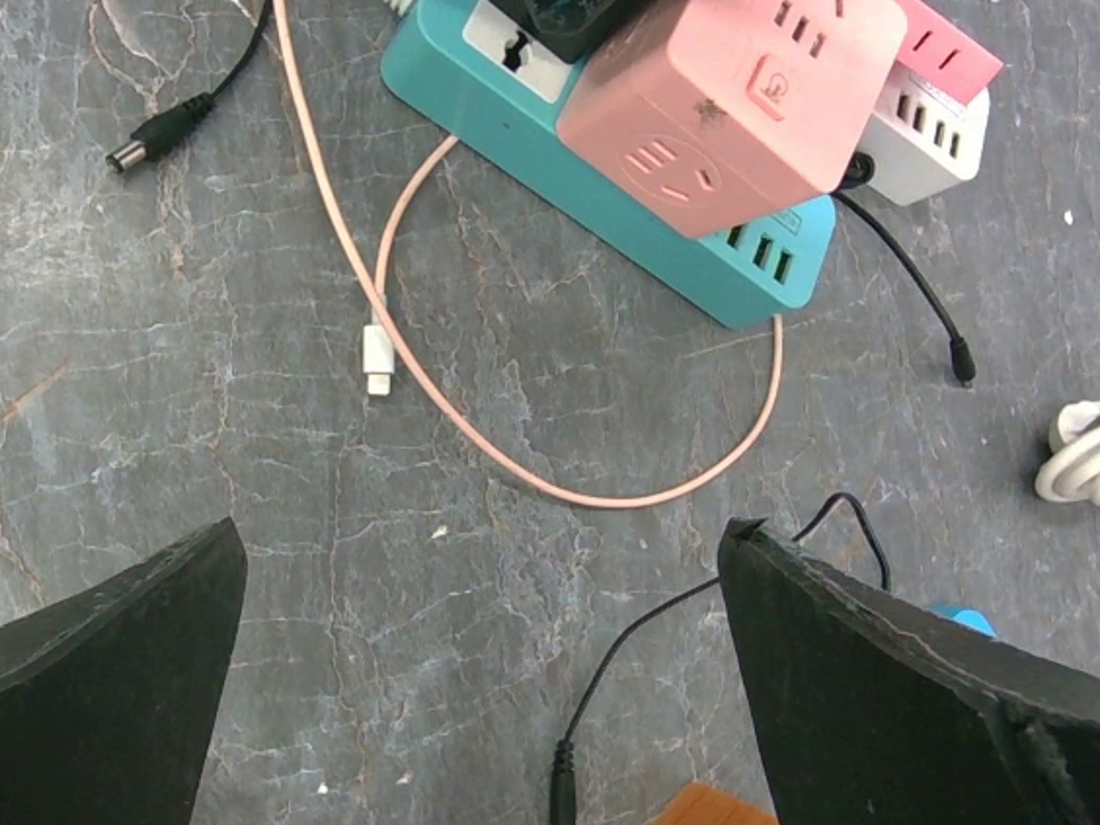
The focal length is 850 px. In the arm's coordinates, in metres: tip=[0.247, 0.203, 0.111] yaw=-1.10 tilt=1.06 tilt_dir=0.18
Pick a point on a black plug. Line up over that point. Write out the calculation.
Black plug: at (162, 133)
Where the gripper would land: (320, 535)
Error right in the picture ≈ -0.048 m
Error up in the picture ≈ 0.109 m
Picture right, in the arm's axes = (cos(yaw), sin(yaw)) = (cos(-1.10), sin(-1.10)) = (0.454, -0.891)
Picture up, in the arm's axes = (-sin(yaw), cos(yaw)) = (0.891, 0.454)
Move = error right * picture right + error up * picture up = -0.048 * (0.454, -0.891) + 0.109 * (0.891, 0.454) = (0.075, 0.092) m
Target = tip + move = (0.247, 0.203) + (0.075, 0.092) = (0.322, 0.295) m
Distance to move = sqrt(0.075^2 + 0.092^2) = 0.119 m
Lined up already (within 0.02 m)? 0.119 >= 0.02, so no
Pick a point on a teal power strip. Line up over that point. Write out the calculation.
Teal power strip: at (744, 270)
Where the gripper would land: (320, 535)
Error right in the picture ≈ 0.128 m
Error up in the picture ≈ 0.086 m
Picture right, in the arm's axes = (cos(yaw), sin(yaw)) = (cos(-1.10), sin(-1.10)) = (0.454, -0.891)
Picture up, in the arm's axes = (-sin(yaw), cos(yaw)) = (0.891, 0.454)
Move = error right * picture right + error up * picture up = 0.128 * (0.454, -0.891) + 0.086 * (0.891, 0.454) = (0.135, -0.075) m
Target = tip + move = (0.247, 0.203) + (0.135, -0.075) = (0.382, 0.128) m
Distance to move = sqrt(0.135^2 + (-0.075)^2) = 0.154 m
Lined up already (within 0.02 m)? 0.154 >= 0.02, so no
